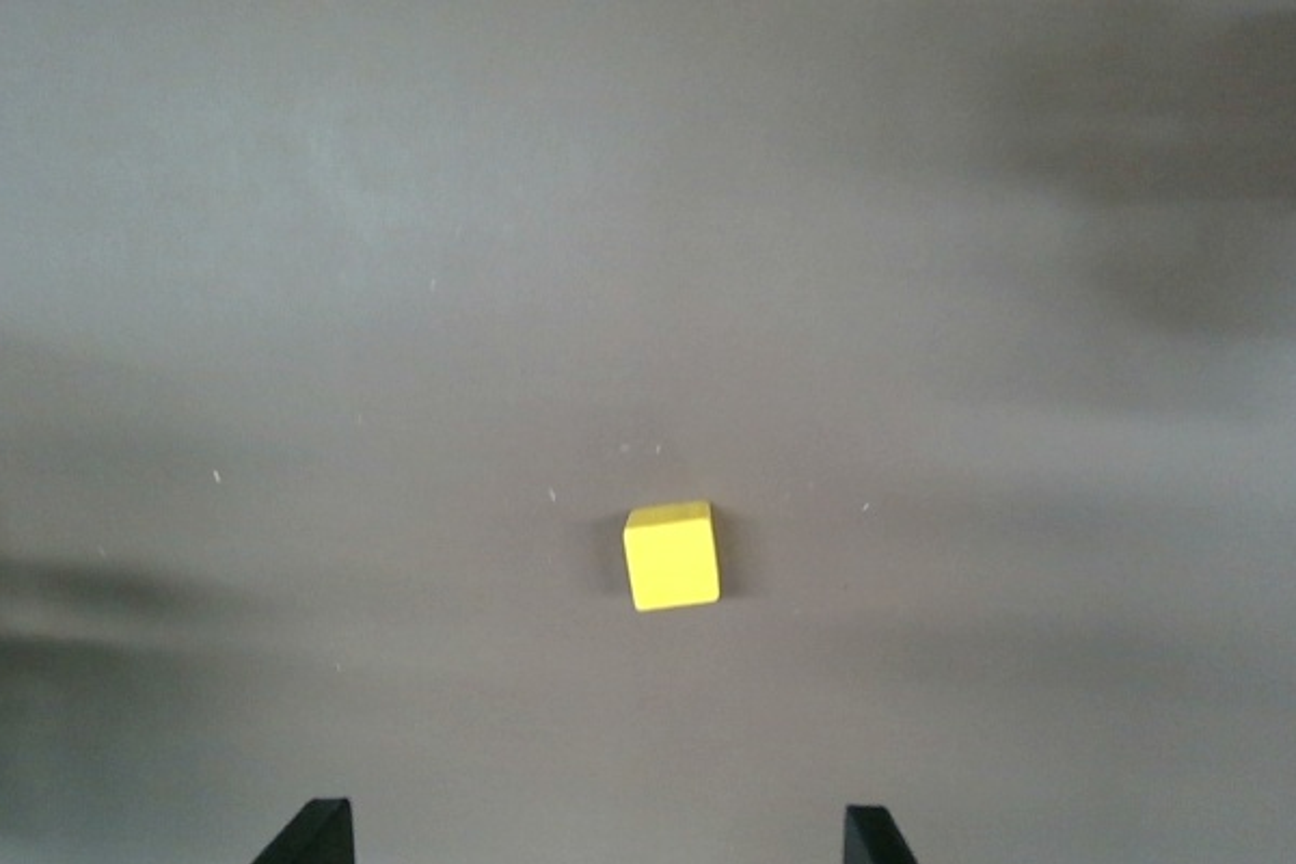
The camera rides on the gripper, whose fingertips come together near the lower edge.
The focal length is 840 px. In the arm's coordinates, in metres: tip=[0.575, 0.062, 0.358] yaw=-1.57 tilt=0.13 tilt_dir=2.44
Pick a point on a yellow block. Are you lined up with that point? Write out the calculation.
Yellow block: at (668, 541)
Going straight down, the gripper lands at: (688, 491)
Offset right in the picture ≈ -0.009 m
Offset up in the picture ≈ -0.019 m
Picture right, in the arm's axes = (cos(yaw), sin(yaw)) = (cos(-1.57), sin(-1.57)) = (0.001, -1.000)
Picture up, in the arm's axes = (-sin(yaw), cos(yaw)) = (1.000, 0.001)
Move = offset right × picture right + offset up × picture up = -0.009 × (0.001, -1.000) + (-0.019) × (1.000, 0.001) = (-0.019, 0.009) m
New position = tip + move = (0.575, 0.062) + (-0.019, 0.009) = (0.556, 0.071) m
Distance to move = √((-0.019)² + 0.009²) = 0.021 m
Lined up (within 0.02 m)? 0.021 ≥ 0.02, so no
